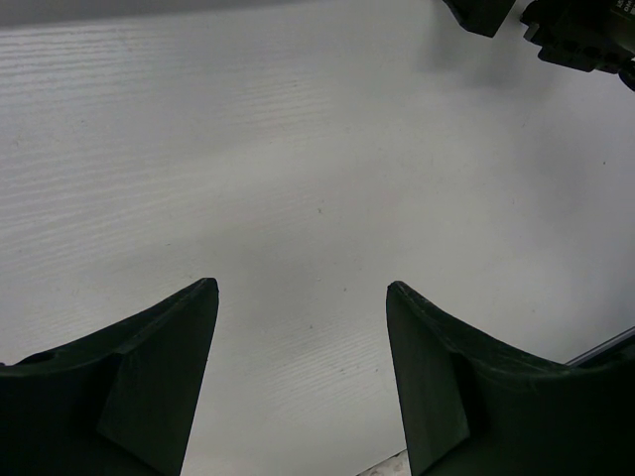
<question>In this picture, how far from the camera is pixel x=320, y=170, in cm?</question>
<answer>That's 27.4 centimeters.</answer>
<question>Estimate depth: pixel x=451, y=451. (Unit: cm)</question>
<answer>Somewhere near 7.8 centimeters.</answer>
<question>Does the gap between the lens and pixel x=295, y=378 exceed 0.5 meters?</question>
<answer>No.</answer>
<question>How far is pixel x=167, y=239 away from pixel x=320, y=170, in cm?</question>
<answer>About 11.3 centimeters, straight-line.</answer>
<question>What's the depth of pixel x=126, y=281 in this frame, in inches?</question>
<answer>Looks like 9.5 inches.</answer>
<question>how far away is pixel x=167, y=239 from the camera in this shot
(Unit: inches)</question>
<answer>9.6 inches from the camera.</answer>
